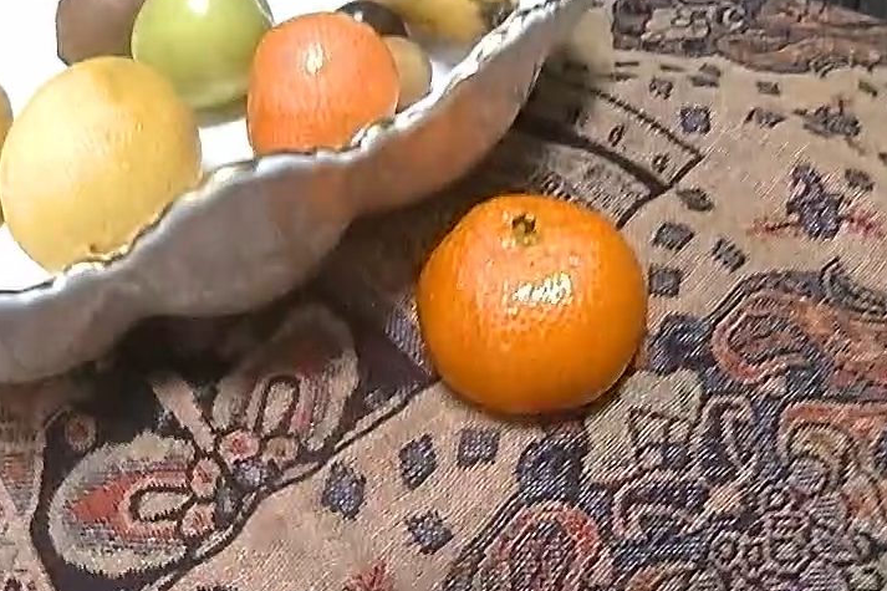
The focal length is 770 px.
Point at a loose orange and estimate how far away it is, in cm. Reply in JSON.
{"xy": [534, 304], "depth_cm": 14.2}
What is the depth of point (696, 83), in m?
0.215
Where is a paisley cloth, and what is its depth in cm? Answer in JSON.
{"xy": [863, 260], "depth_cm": 19.0}
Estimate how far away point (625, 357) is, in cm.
15.4
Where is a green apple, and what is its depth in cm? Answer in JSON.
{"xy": [204, 31], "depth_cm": 18.2}
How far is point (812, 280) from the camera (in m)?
0.187
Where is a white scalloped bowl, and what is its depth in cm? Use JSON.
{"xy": [254, 256], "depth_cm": 13.1}
